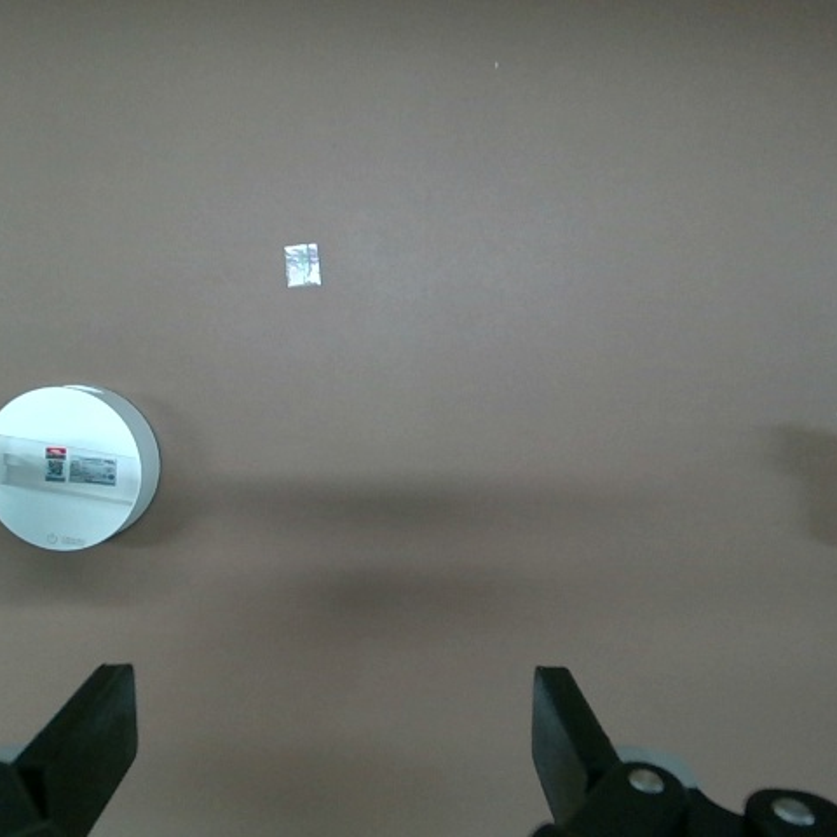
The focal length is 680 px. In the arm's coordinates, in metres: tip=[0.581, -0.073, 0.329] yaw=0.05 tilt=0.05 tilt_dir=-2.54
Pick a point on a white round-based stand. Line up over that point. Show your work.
White round-based stand: pixel (65, 469)
Spot straight below the gripper: (385, 458)
Offset right in the picture ≈ -0.225 m
Offset up in the picture ≈ -0.001 m
Picture right, in the arm's axes = (cos(yaw), sin(yaw)) = (cos(0.05), sin(0.05)) = (0.999, 0.050)
Picture up, in the arm's axes = (-sin(yaw), cos(yaw)) = (-0.050, 0.999)
Move = offset right × picture right + offset up × picture up = -0.225 × (0.999, 0.050) + (-0.001) × (-0.050, 0.999) = (-0.225, -0.012) m
Target = tip + move = (0.581, -0.073) + (-0.225, -0.012) = (0.356, -0.085) m
Length of the move = √((-0.225)² + (-0.012)²) = 0.225 m
Already lined up (within 0.02 m)? 0.225 ≥ 0.02, so no
